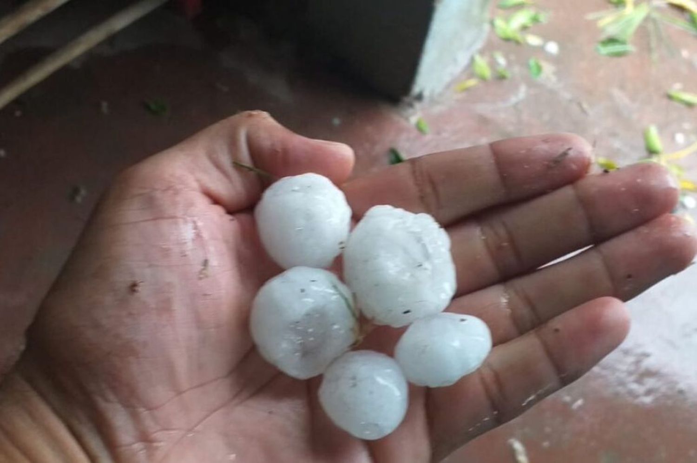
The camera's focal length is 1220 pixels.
Input: What's the depth of the surface at column 15, row 237 in this frame?
Output: 473 millimeters, roughly.
Input: Please tell me the depth of the round hailstone at column 399, row 266 as seen from the camera.
Output: I'd say 343 millimeters.
Input: How far away does the small twig at column 252, row 169 sit from the point where this was shot?
Output: The depth is 362 millimeters.
Input: Using depth, how far is the round hailstone at column 399, row 266 from the small twig at column 252, row 169?
Output: They're about 54 millimeters apart.
